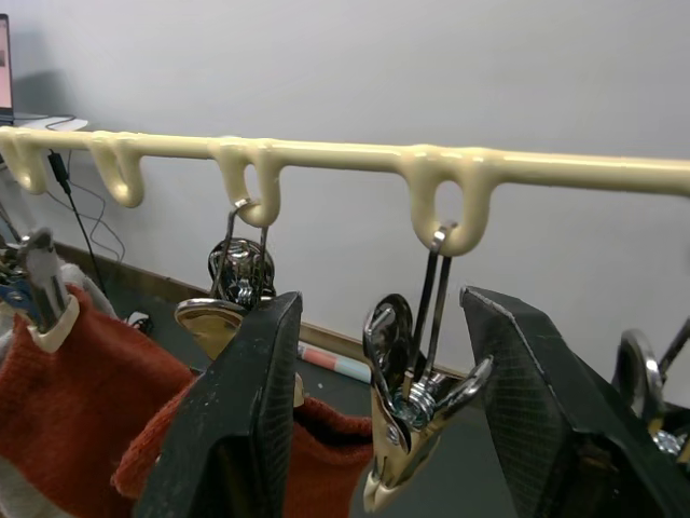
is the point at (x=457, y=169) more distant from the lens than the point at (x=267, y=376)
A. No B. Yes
B
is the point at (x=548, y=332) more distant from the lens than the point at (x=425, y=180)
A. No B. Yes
A
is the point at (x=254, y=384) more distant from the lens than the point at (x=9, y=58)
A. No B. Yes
A
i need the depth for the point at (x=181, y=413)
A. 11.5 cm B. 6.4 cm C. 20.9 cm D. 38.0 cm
B
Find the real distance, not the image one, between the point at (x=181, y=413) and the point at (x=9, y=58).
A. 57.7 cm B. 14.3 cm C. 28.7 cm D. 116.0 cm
D
